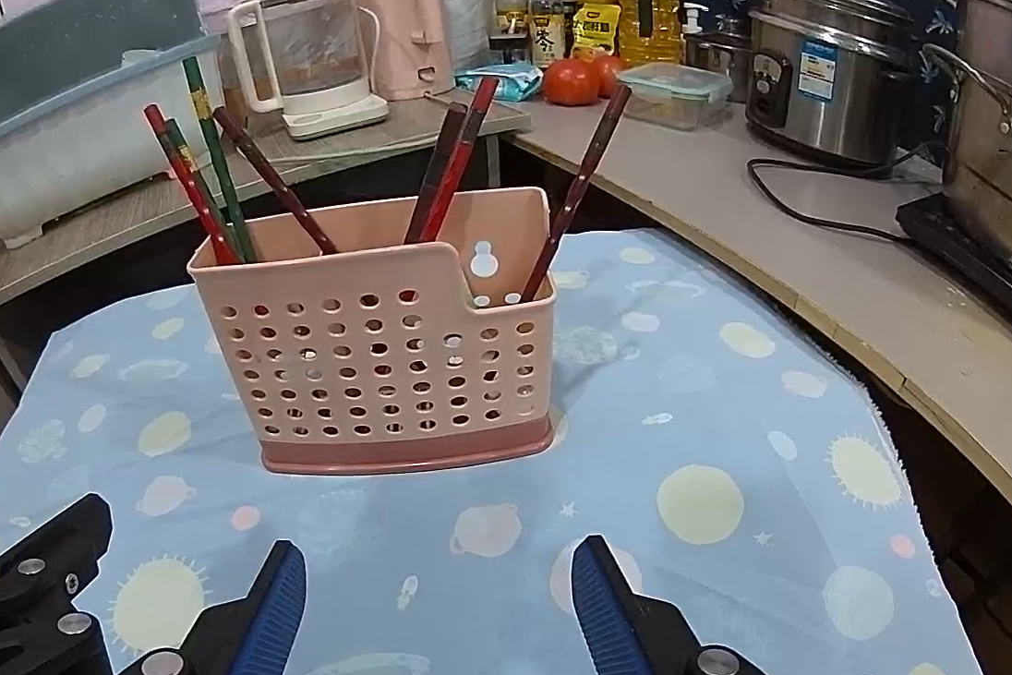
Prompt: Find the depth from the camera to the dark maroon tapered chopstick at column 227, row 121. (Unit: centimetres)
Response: 26.5 cm.

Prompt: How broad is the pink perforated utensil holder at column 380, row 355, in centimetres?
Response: 18.1 cm.

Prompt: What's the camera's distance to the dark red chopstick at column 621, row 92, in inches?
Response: 10.5 in.

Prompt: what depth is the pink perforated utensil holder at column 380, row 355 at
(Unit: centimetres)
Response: 29.8 cm.

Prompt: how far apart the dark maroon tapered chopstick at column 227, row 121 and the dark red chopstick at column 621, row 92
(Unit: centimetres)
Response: 21.4 cm.

